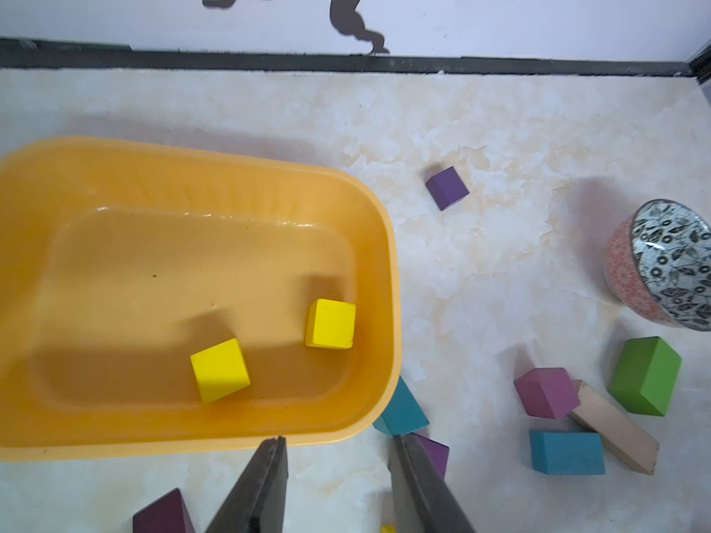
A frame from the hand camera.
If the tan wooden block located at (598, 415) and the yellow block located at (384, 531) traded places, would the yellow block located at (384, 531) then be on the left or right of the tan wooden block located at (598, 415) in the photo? right
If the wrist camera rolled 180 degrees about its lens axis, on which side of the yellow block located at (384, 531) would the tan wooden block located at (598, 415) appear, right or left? left
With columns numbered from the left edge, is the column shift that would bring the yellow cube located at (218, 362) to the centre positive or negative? positive
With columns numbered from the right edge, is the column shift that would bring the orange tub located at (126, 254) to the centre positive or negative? negative
